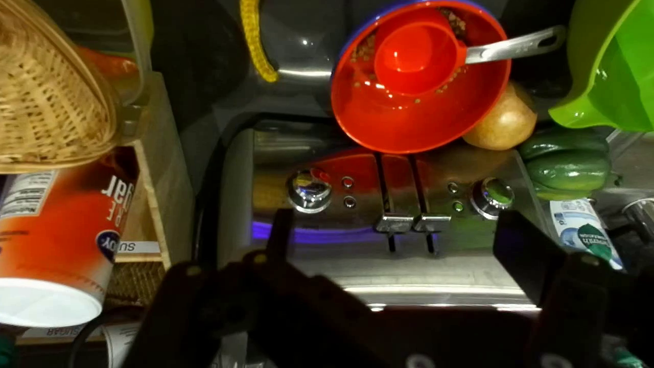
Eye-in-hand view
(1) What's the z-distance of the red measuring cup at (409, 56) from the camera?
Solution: It's about 30.3 cm away.
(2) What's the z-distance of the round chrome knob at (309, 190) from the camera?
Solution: It's about 28.9 cm away.
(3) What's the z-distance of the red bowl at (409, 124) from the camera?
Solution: It's about 34.4 cm away.
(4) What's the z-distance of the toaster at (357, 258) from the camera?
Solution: It's about 28.4 cm away.
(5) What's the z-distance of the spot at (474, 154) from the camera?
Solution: It's about 36.2 cm away.
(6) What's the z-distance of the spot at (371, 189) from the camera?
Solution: It's about 31.6 cm away.
